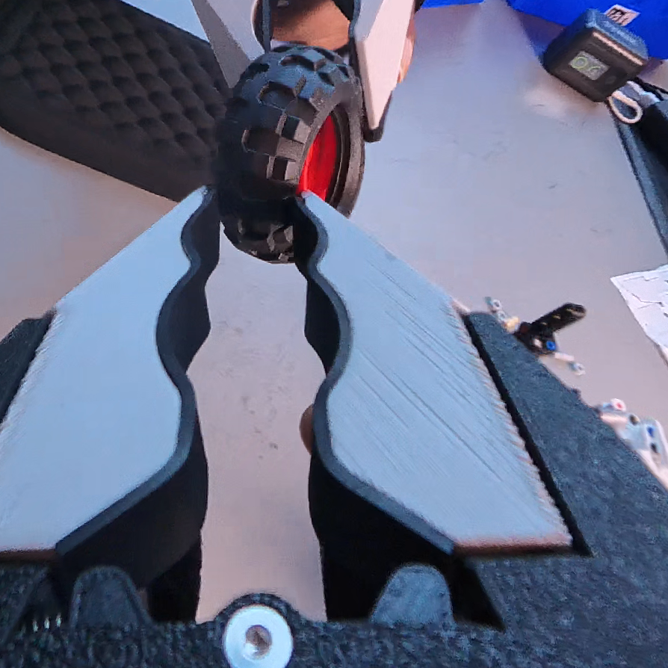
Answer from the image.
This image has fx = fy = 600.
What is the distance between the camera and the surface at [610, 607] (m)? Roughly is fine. Around 0.07 meters.
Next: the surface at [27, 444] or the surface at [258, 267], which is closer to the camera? It looks like the surface at [27, 444] is nearer.
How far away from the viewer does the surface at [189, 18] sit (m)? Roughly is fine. 0.40 meters, roughly.
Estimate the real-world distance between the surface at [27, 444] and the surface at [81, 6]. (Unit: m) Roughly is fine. Best guess: 0.36 meters.
